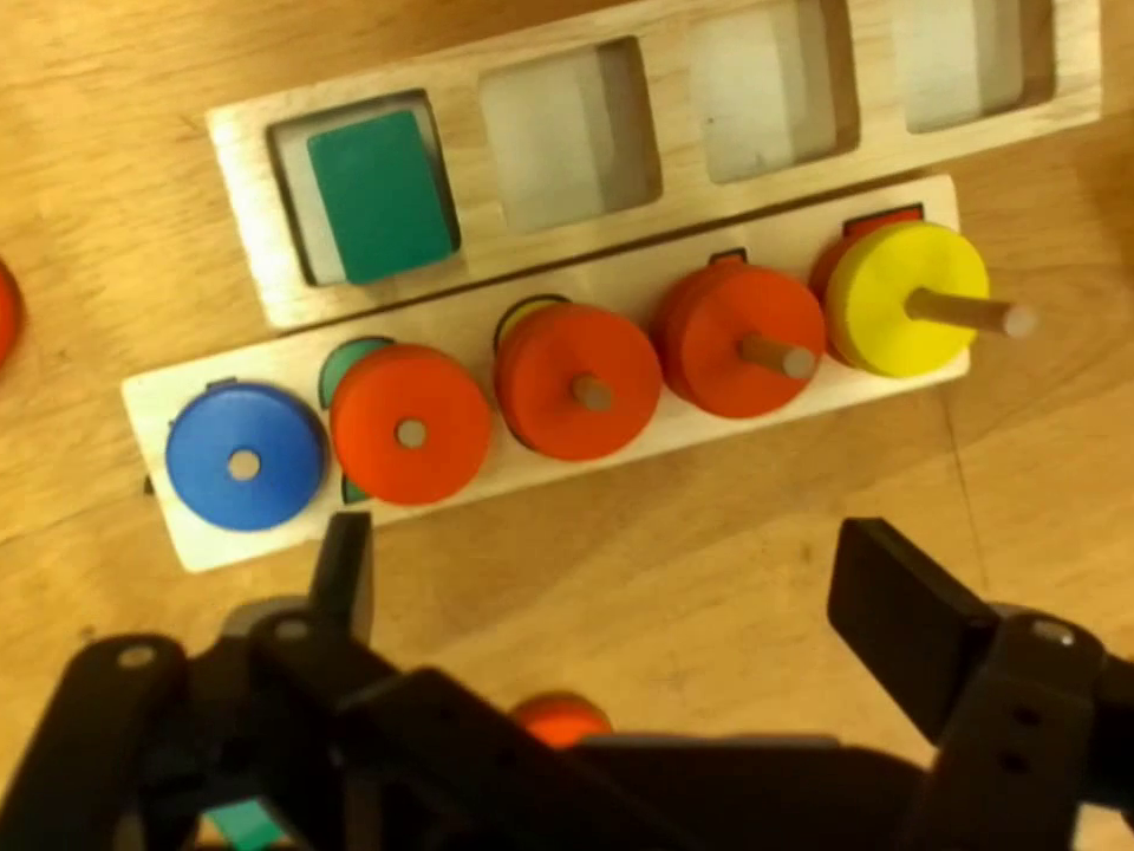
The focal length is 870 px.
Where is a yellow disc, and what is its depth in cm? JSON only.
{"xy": [884, 300], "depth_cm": 20.3}
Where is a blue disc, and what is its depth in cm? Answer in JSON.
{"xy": [245, 504], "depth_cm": 21.2}
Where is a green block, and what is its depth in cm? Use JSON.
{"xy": [382, 195], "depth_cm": 18.4}
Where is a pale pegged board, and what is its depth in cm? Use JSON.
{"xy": [209, 546], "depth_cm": 22.5}
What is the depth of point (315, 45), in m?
0.21
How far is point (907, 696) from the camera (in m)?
0.14
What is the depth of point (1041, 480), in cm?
25.5
